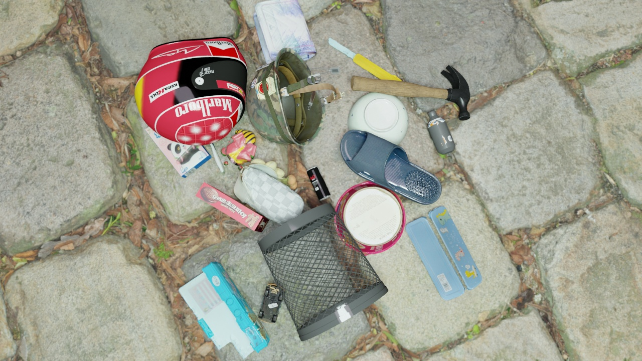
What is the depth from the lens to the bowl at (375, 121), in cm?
113.2
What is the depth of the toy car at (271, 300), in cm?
109.0
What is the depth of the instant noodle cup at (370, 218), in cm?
109.8
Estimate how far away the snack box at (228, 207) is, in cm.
107.4
